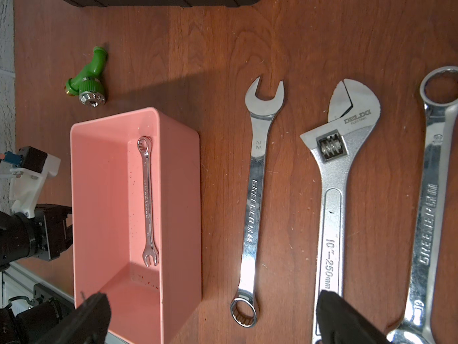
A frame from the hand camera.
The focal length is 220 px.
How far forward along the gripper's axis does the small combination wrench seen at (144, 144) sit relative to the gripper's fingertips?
257 mm
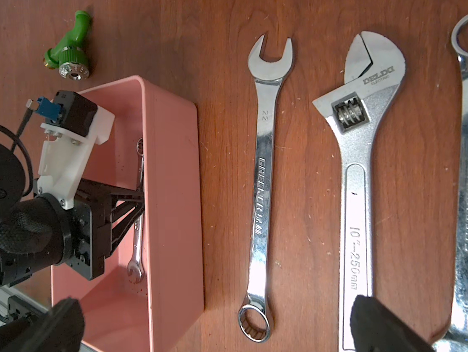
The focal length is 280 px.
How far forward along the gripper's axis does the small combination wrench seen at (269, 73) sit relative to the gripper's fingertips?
192 mm
